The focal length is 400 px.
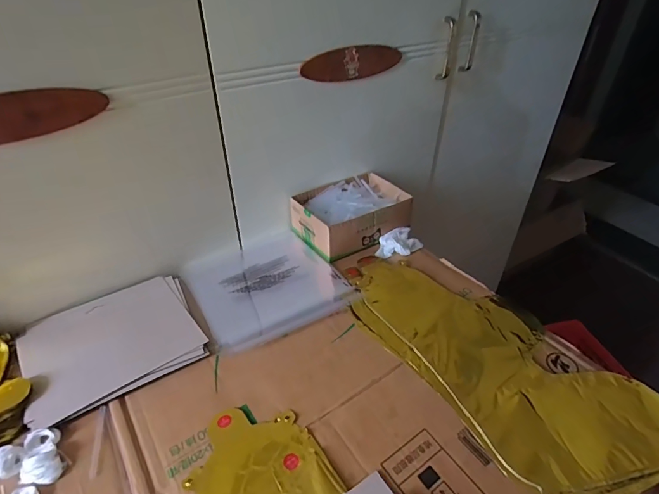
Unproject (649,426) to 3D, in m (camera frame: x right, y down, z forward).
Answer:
(0.362, 0.203, 0.447)

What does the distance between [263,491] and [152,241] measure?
1.478 ft

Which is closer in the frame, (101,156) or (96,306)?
(96,306)

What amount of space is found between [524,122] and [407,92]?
0.592 metres

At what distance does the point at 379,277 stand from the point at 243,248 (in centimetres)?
25.3

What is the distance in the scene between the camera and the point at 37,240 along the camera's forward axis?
57.3cm

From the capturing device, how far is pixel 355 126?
2.857 ft

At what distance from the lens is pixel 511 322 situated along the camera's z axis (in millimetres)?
567

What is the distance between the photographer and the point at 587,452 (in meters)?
0.421

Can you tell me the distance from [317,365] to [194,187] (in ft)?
1.295

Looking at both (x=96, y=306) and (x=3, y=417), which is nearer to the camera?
(x=3, y=417)

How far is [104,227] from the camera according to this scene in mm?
640

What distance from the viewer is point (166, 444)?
42.6 centimetres

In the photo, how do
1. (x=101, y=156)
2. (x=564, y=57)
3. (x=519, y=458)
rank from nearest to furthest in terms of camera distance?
(x=519, y=458), (x=101, y=156), (x=564, y=57)

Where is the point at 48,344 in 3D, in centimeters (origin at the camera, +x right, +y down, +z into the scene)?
(-36.3, 12.6, 52.4)

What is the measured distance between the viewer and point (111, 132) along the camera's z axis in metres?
0.636

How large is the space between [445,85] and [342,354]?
1.870 ft

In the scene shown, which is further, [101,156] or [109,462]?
[101,156]

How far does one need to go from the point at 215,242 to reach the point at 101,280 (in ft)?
0.617

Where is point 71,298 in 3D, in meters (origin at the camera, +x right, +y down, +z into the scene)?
(-0.380, 0.076, 0.598)

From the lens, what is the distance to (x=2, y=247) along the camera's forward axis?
538 millimetres

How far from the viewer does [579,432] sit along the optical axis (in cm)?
43.7

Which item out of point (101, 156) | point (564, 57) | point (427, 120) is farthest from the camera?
point (564, 57)
